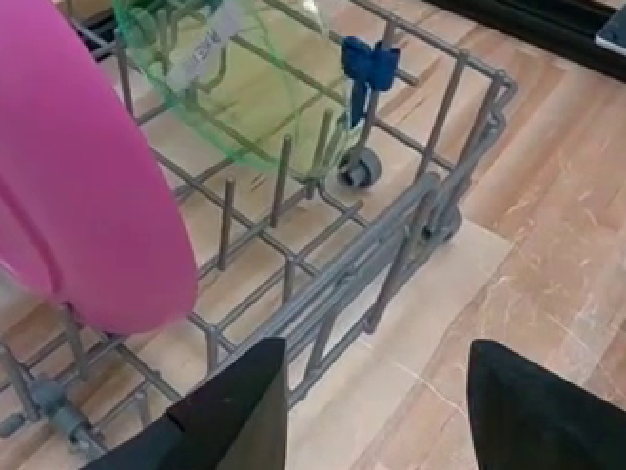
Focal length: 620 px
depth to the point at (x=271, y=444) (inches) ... 3.5
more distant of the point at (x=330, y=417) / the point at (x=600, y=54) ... point at (x=600, y=54)
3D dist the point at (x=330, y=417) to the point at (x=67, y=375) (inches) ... 4.6
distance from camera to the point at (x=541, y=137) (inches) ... 17.6
